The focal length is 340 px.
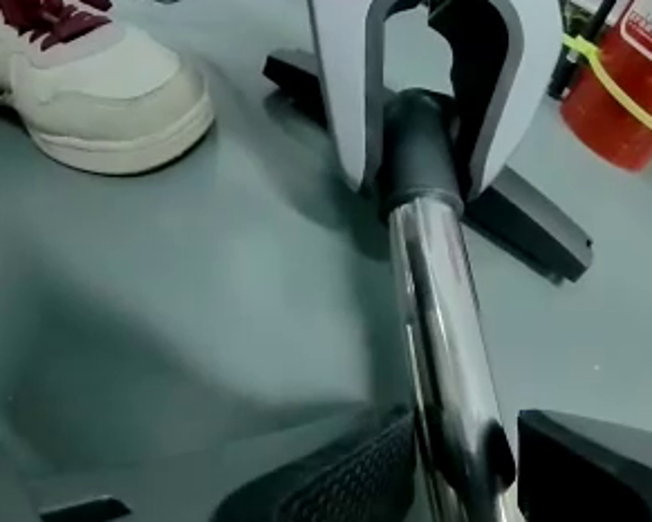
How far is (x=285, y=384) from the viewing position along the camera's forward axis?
0.523 ft

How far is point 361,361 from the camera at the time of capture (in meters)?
0.164

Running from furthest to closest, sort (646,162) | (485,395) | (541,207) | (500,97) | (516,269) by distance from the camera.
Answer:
(646,162), (516,269), (541,207), (500,97), (485,395)

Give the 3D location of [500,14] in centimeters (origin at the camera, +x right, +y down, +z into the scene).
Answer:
(6.6, -10.9, 11.1)

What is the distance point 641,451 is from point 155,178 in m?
0.256

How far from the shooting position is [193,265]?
187 mm

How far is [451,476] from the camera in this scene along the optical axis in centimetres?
9.1

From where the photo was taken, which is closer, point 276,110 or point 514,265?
point 514,265

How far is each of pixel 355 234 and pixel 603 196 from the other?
236mm

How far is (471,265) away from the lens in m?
0.191

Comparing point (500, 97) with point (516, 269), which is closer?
point (500, 97)

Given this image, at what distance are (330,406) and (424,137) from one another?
5.15 inches

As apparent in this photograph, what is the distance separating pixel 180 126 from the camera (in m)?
0.205

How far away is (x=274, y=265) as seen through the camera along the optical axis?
189 millimetres

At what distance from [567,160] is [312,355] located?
0.928 ft

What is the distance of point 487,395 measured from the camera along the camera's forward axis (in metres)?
0.094

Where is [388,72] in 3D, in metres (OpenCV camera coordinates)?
(0.048, -0.177, 0.292)

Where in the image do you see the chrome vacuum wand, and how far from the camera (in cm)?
[435,319], 10.5 cm
